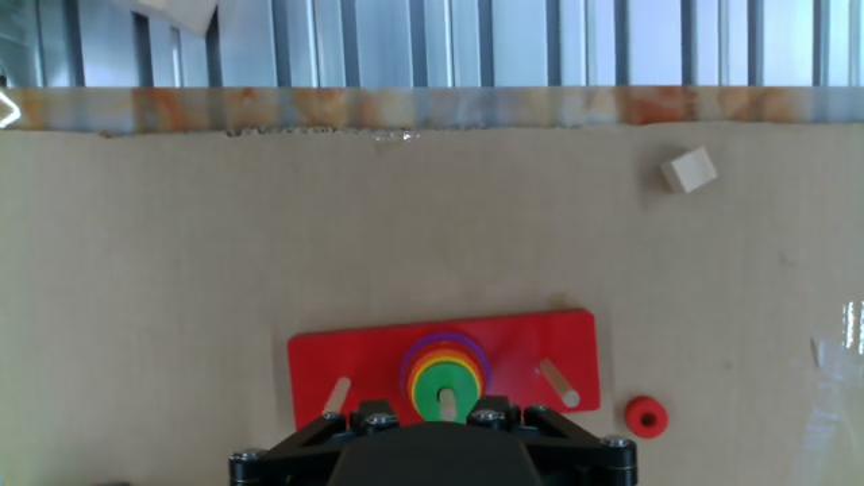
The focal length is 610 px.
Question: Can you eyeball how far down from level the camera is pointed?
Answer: 87 degrees

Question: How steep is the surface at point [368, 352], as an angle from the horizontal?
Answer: 1 degree

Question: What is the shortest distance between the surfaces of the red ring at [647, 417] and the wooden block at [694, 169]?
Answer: 4.8 inches

